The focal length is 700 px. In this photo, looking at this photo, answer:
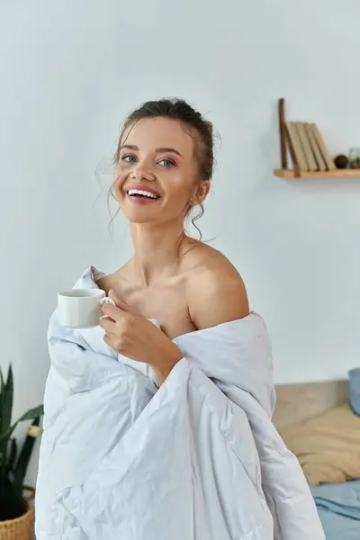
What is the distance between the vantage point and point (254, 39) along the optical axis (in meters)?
2.88

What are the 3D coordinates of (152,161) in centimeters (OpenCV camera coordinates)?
(-5, -21, 133)

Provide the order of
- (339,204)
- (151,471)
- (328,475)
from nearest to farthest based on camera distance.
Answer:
1. (151,471)
2. (328,475)
3. (339,204)

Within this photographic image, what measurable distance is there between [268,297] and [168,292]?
1718 millimetres

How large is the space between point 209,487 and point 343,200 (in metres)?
2.09

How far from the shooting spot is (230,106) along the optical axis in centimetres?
290

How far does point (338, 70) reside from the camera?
9.83 feet

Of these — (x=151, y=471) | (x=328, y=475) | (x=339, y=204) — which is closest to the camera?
(x=151, y=471)

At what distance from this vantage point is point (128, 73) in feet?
9.12

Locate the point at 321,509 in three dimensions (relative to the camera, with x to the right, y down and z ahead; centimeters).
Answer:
(49, 83, 240)

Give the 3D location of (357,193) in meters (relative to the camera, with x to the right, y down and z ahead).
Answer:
(0.79, -0.34, 3.10)

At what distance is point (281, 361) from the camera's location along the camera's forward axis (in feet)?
10.2

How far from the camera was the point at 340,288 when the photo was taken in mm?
3119

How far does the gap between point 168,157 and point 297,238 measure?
1783 millimetres

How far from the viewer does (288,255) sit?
304cm

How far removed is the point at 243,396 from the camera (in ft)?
4.14

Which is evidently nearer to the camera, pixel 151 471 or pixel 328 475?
pixel 151 471

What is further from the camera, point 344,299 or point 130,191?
point 344,299

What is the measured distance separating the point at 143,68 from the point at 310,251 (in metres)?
1.06

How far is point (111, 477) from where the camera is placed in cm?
121

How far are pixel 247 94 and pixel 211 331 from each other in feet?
6.13

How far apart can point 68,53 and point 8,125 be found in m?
0.36
